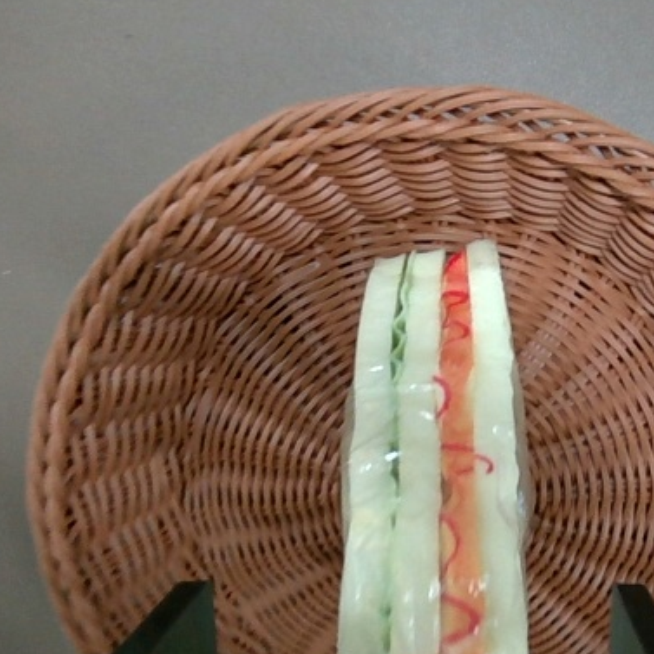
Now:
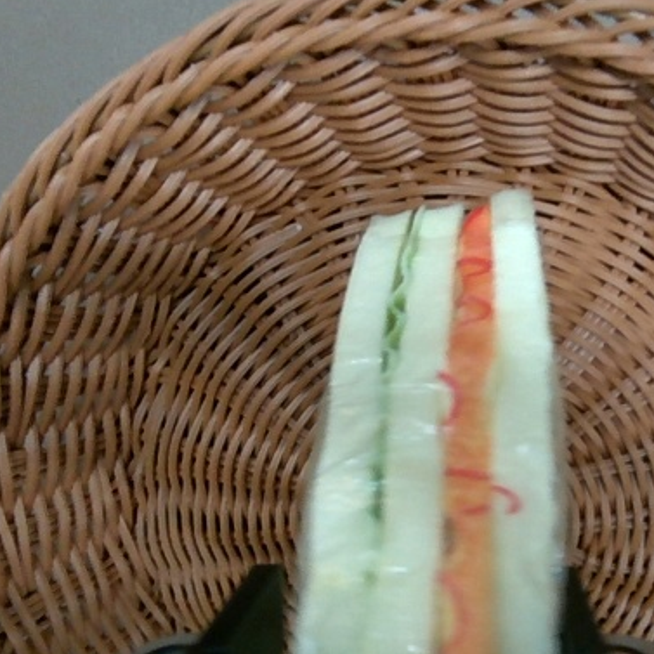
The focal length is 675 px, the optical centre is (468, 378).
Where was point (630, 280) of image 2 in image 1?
[571, 305]
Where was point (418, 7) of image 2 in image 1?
[411, 114]
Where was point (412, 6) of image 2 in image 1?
[406, 112]
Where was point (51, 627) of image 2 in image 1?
[122, 577]
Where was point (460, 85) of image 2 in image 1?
[440, 164]
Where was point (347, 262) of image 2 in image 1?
[356, 292]
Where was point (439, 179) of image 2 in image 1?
[425, 228]
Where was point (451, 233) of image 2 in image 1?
[437, 272]
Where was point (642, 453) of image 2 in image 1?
[583, 438]
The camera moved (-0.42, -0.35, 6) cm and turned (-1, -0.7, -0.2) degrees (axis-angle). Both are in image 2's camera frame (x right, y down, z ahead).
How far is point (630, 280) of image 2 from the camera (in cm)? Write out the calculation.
Match in image 1: (571, 305)
Lens distortion: small
Without the rotation = (571, 305) rotated by (1, 0.7, 0.2) degrees = (580, 293)
Parallax in x = 580 - 630 = -50 px
Pixels from centre = 580 - 468 = 112 px
Depth = (focal length * move right - pixels from centre * move ahead) / parallax = (675 * (-0.42) - 112 * 6) / (-50) = (-283.5 - 672) / (-50) = -955.5 / (-50) = 19.1 cm
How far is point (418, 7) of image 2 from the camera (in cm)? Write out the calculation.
Match in image 1: (411, 114)
Lens distortion: small
Without the rotation = (411, 114) rotated by (1, 0.7, 0.2) degrees = (420, 100)
Parallax in y = 100 - 7 = 93 px
Pixels from centre = 100 - 378 = -278 px
Depth = (focal length * move down - pixels from centre * move ahead) / parallax = (675 * (-0.35) - (-278) * 6) / 93 = (-236.25 - (-1668)) / 93 = 1431.75 / 93 = 15.4 cm
